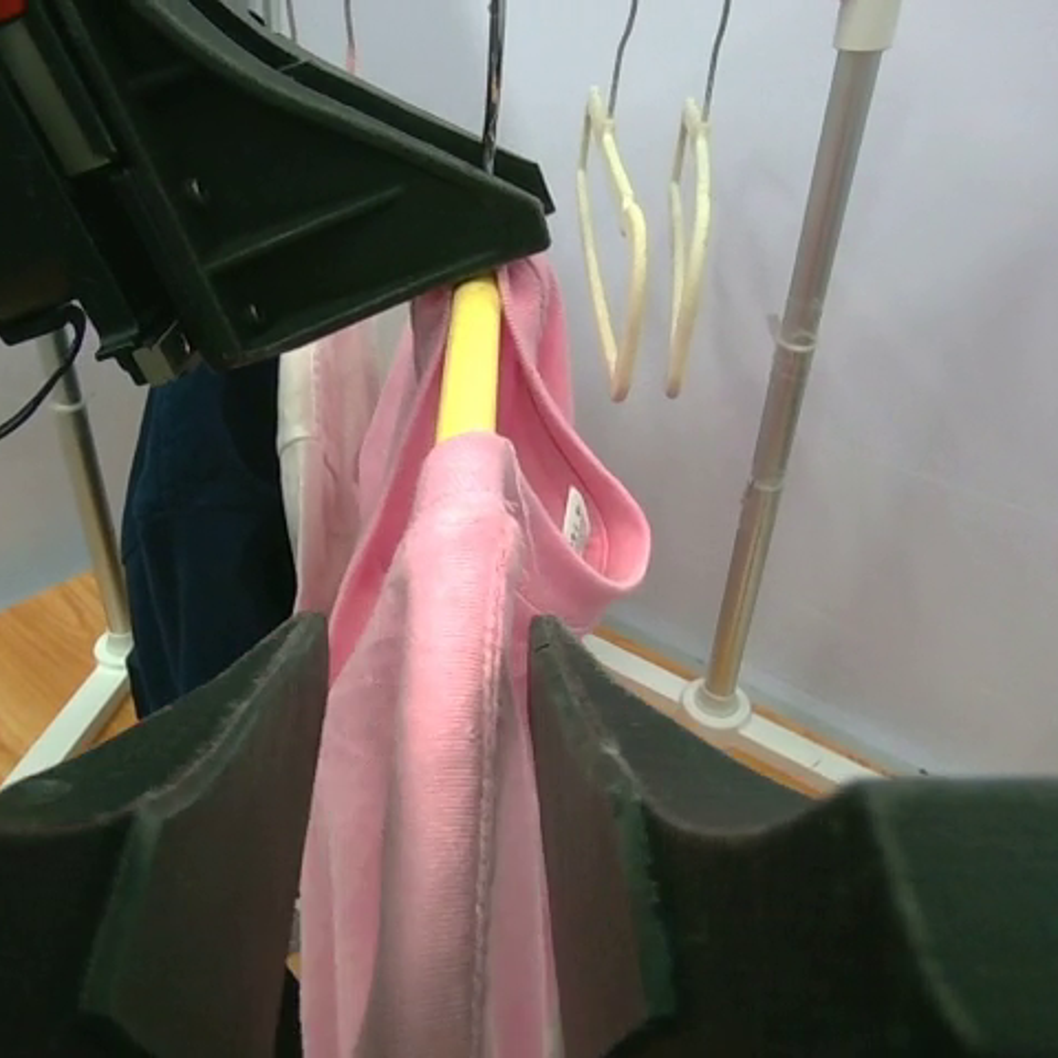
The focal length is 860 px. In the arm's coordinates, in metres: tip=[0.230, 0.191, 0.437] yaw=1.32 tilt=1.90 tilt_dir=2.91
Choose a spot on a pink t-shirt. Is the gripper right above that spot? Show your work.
Pink t-shirt: pixel (426, 728)
Spot straight below the gripper: (425, 636)
Offset right in the picture ≈ 0.001 m
Offset up in the picture ≈ -0.024 m
Picture right, in the arm's axes = (cos(yaw), sin(yaw)) = (cos(1.32), sin(1.32)) = (0.248, 0.969)
Picture up, in the arm's axes = (-sin(yaw), cos(yaw)) = (-0.969, 0.248)
Move = offset right × picture right + offset up × picture up = 0.001 × (0.248, 0.969) + (-0.024) × (-0.969, 0.248) = (0.024, -0.005) m
Goal = tip + move = (0.230, 0.191) + (0.024, -0.005) = (0.254, 0.186) m
Distance to move = √(0.024² + (-0.005)²) = 0.025 m
Lined up (within 0.02 m)? 0.025 ≥ 0.02, so no
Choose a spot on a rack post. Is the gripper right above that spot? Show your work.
Rack post: pixel (790, 353)
Spot straight below the gripper: (425, 636)
Offset right in the picture ≈ 0.200 m
Offset up in the picture ≈ 0.361 m
Picture right, in the arm's axes = (cos(yaw), sin(yaw)) = (cos(1.32), sin(1.32)) = (0.248, 0.969)
Picture up, in the arm's axes = (-sin(yaw), cos(yaw)) = (-0.969, 0.248)
Move = offset right × picture right + offset up × picture up = 0.200 × (0.248, 0.969) + 0.361 × (-0.969, 0.248) = (-0.300, 0.283) m
Goal = tip + move = (0.230, 0.191) + (-0.300, 0.283) = (-0.070, 0.474) m
Distance to move = √((-0.300)² + 0.283²) = 0.412 m
Lined up (within 0.02 m)? 0.412 ≥ 0.02, so no
